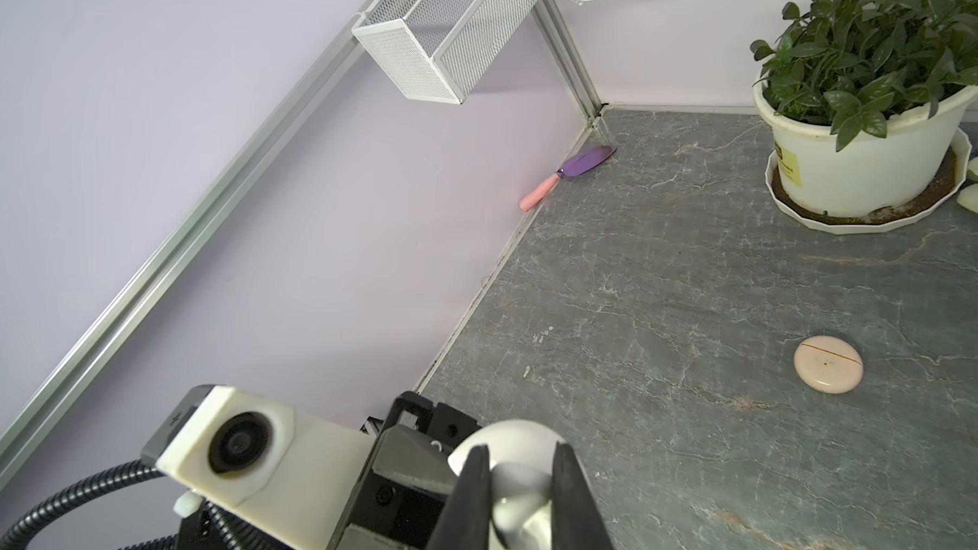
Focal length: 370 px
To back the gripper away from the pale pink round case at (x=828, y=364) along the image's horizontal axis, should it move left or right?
left
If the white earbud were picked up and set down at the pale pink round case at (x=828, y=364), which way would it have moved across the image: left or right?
right
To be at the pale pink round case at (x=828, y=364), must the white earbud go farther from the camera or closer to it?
farther
